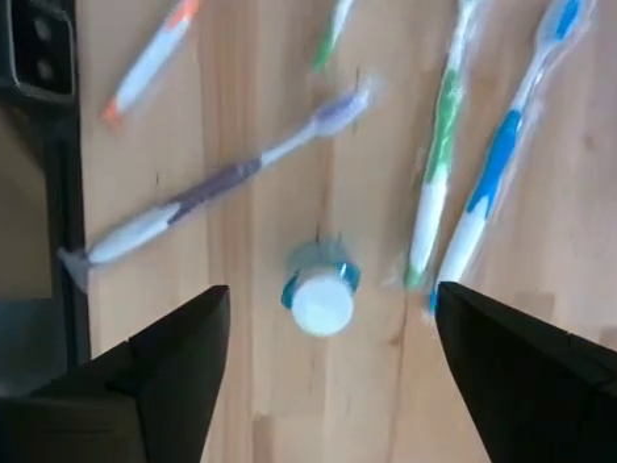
Q1. Which would a lidar pulse from the camera bounce back from sooner: the green toothbrush at <451, 92> or the white cap at <322, 297>?
A1. the white cap

Q2. Counting objects from the left edge of the photo, would the white cap at <322, 297> be counted before the green toothbrush at <451, 92>?
A2. yes

Q3. Which is safer from a crop that removes the top part of the photo, the green toothbrush at <451, 92> or the white cap at <322, 297>?
A3. the white cap

Q4. Pick the item nearer the photo's left edge: the green toothbrush at <451, 92> or the white cap at <322, 297>?
A4. the white cap

Q5. With a dark bar growing down from the image's top, would the white cap at <322, 297> stay uncovered longer than the green toothbrush at <451, 92>?
A5. yes

